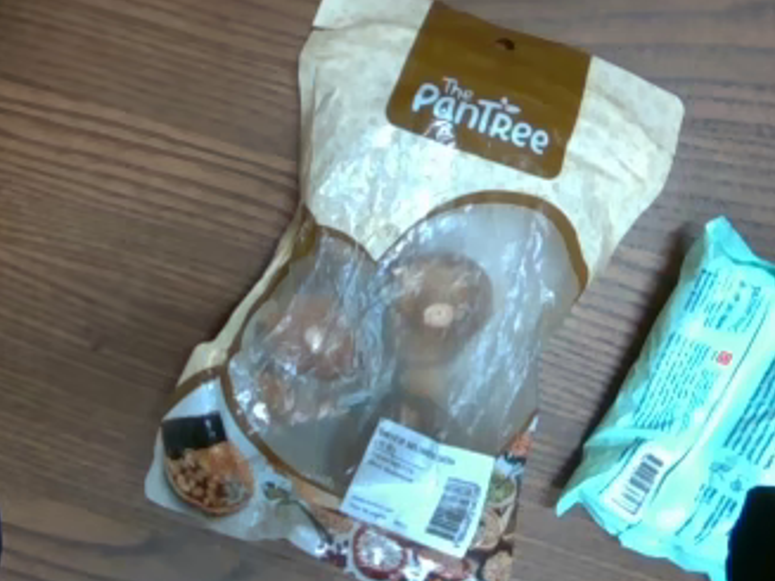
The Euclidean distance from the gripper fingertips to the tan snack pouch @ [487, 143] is 21 centimeters.
